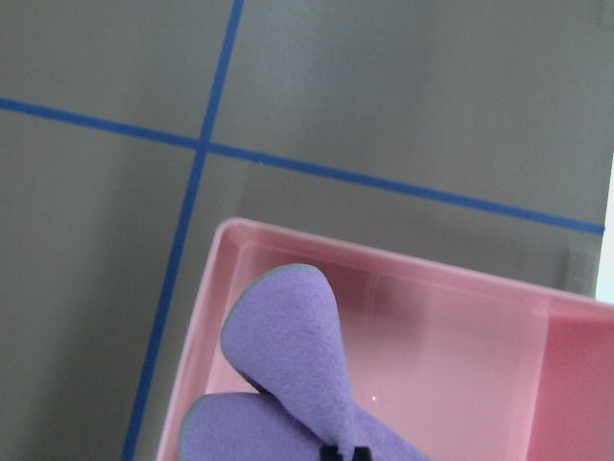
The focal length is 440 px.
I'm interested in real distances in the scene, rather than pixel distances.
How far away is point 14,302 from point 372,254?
323mm

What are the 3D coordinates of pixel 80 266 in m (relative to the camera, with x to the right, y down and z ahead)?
(-0.208, 0.034, 0.404)

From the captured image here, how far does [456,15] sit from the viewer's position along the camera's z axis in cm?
45.1

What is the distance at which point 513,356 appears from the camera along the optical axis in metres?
0.420

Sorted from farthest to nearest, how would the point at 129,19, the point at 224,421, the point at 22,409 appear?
the point at 129,19
the point at 22,409
the point at 224,421

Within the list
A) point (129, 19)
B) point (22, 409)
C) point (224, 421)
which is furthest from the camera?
point (129, 19)

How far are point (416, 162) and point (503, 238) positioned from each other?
0.112m

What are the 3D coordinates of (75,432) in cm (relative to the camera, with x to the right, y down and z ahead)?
(-20.6, 18.0, 39.1)

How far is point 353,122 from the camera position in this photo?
433 millimetres

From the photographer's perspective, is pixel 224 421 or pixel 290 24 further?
pixel 290 24

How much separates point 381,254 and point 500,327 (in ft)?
0.585

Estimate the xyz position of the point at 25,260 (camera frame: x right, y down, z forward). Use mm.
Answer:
(-256, 29, 401)

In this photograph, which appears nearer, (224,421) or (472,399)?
(224,421)

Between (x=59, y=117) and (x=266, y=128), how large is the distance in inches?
7.57

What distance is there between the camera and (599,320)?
0.381 m

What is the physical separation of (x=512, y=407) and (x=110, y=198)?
1.387ft

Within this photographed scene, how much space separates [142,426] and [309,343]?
10.99 inches

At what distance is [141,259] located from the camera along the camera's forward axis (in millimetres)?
408

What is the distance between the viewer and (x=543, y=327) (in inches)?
16.72

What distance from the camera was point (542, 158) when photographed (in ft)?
1.457

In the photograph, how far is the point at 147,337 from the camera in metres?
0.403

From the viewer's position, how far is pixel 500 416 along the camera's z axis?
41.3cm

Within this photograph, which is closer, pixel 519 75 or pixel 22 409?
pixel 22 409
